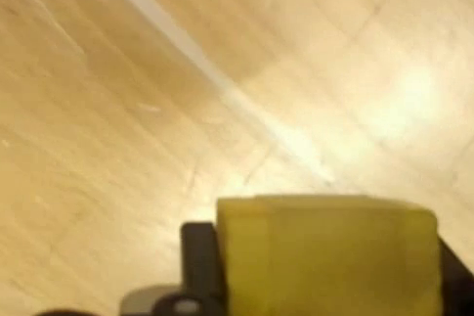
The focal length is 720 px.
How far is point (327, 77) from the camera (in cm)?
19.7
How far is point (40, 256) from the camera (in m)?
0.22
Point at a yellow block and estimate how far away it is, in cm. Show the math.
Position in the image: (328, 265)
Endpoints: (226, 292), (441, 285)
Apparent size = sqrt((441 - 226)^2 + (292 - 285)^2) = 215 px
Real size: about 4.2 cm
Distance = focal length * real size / apparent size = 720 * 4.2 / 215 = 14.1 cm
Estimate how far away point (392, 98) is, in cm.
20.4
